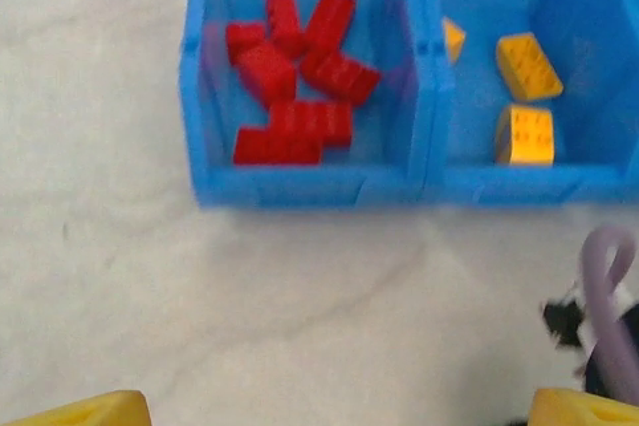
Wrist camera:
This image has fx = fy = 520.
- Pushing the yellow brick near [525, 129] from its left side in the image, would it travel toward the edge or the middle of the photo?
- The edge
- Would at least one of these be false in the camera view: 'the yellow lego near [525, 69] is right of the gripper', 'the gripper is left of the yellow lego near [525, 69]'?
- No
